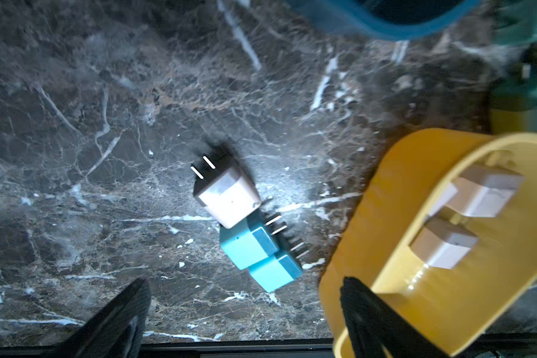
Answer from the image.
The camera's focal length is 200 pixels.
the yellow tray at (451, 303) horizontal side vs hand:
right
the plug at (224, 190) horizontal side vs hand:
left
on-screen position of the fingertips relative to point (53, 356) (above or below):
above
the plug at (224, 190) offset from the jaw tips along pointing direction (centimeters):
7.5
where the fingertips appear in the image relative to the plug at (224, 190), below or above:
below
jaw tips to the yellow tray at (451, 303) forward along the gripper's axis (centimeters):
7.8
